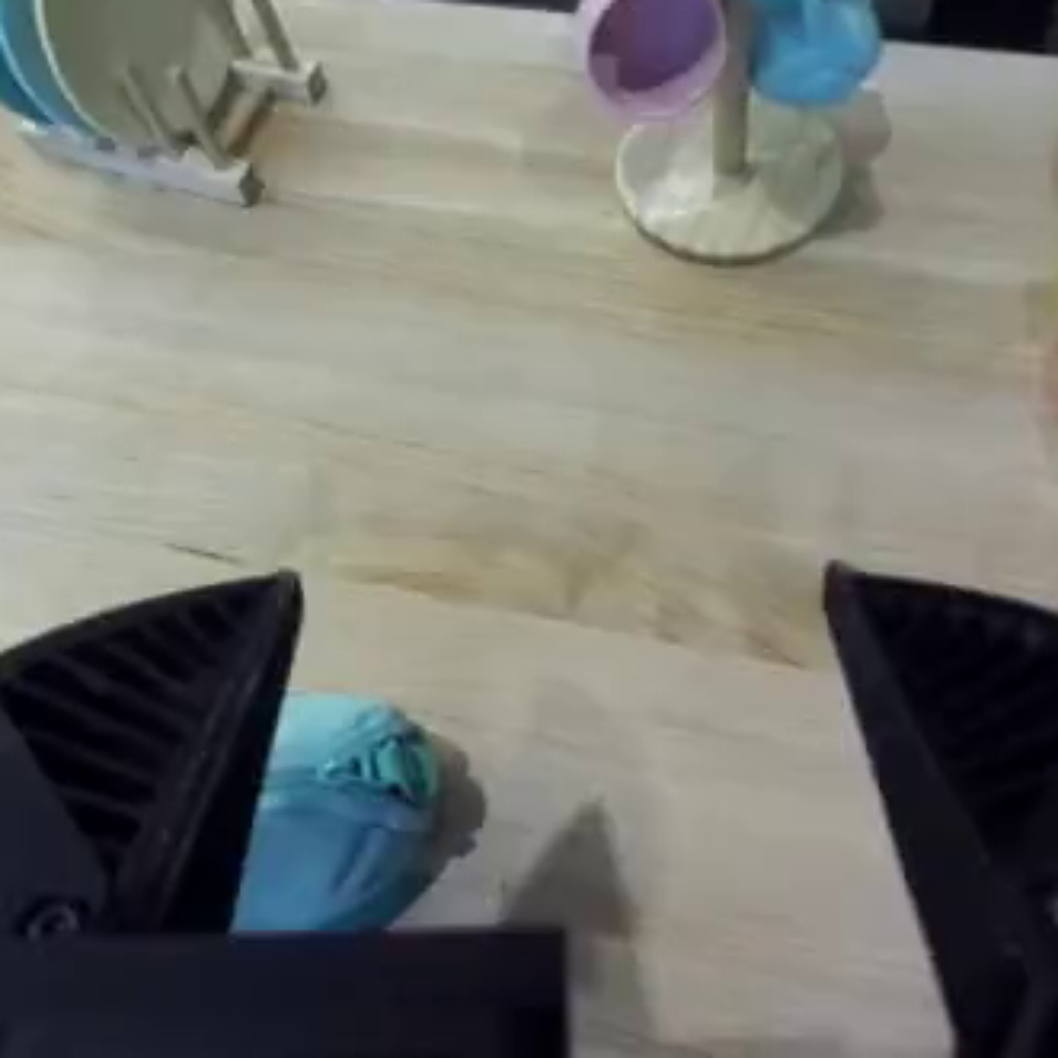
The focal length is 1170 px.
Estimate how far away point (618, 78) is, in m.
0.452
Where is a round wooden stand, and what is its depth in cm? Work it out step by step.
Location: (730, 218)
Edges: (629, 209), (841, 161)
Size in pixels = sqrt((841 - 629)^2 + (209 - 161)^2) = 217 px
Real size: about 9.5 cm
Depth = focal length * real size / size in pixels = 1170 * 9.5 / 217 = 51.2 cm
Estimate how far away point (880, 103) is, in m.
0.538
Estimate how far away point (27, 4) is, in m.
0.479
